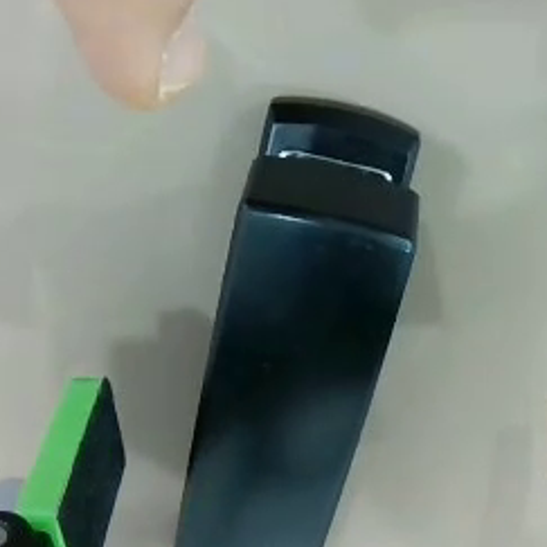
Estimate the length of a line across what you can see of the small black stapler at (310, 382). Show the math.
Real span ≈ 2.7 cm
Edges: (209, 355), (372, 399)
Span in the image = √((372 − 209)² + (399 − 355)²) = 169 px
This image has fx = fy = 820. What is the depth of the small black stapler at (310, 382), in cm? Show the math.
Depth = focal length × real span / span in the image = 820 × 2.7 / 169 = 13.1 cm
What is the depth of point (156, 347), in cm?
18.1
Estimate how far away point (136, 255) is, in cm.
17.8
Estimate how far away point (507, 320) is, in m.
0.179
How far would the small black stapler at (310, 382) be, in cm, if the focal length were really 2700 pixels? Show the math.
Depth = focal length × real span / span in the image = 2700 × 2.7 / 169 = 43.1 cm
